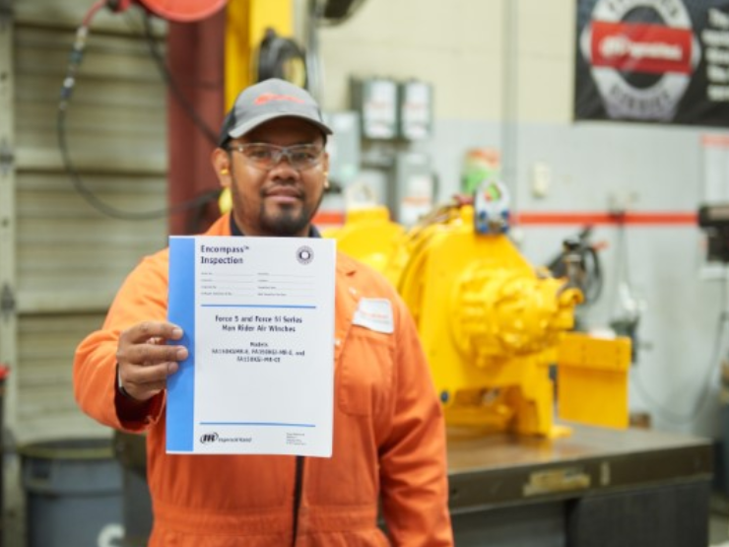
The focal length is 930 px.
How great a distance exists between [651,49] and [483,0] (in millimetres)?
1199

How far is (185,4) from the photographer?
3634 mm

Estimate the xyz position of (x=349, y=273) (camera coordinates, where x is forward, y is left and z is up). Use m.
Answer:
(1.81, 0.03, 0.00)

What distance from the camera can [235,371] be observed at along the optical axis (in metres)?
1.42

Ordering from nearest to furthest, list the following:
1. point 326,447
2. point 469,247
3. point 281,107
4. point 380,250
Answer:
point 326,447 < point 281,107 < point 469,247 < point 380,250

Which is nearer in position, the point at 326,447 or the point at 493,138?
the point at 326,447

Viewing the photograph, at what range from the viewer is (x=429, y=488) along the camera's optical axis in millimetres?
1775

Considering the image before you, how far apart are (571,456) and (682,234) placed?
12.2 ft

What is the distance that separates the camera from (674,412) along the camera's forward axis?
5805 millimetres

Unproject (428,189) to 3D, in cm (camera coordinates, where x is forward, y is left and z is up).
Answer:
(474, -32, 42)

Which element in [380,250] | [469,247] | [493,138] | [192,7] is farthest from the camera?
[493,138]

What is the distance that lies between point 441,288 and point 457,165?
2604 mm

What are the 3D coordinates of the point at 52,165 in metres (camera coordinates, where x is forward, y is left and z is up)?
(3.97, 1.33, 0.46)

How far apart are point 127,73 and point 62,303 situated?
1055 millimetres

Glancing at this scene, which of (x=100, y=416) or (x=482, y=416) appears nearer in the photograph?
(x=100, y=416)

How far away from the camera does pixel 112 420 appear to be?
4.70 ft

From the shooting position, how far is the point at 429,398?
1820mm

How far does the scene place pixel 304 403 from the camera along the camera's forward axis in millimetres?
1446

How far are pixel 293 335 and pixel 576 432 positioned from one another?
161 centimetres

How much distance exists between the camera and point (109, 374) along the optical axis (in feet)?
4.69

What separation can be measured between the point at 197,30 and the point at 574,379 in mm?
2541

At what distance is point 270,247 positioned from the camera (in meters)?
1.43
